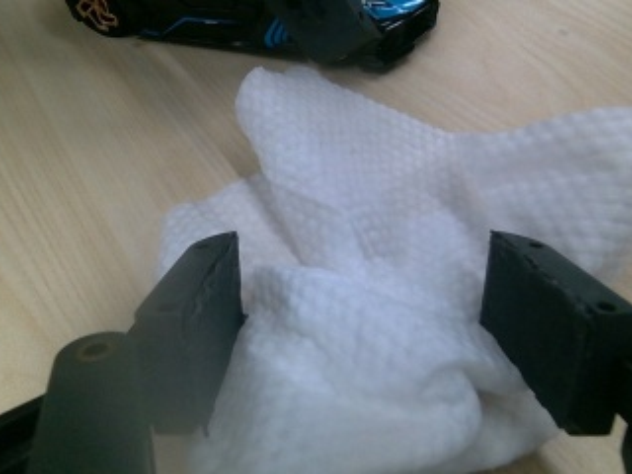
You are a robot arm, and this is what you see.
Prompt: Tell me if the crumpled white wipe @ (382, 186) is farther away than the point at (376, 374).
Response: yes

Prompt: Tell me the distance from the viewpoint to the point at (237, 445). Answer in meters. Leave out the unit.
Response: 0.078

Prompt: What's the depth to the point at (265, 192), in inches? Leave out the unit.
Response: 4.4

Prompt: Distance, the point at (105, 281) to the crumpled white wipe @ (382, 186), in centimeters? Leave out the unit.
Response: 7.8

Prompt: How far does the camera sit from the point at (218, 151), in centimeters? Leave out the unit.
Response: 13.8

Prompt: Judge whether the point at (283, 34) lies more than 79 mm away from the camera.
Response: yes

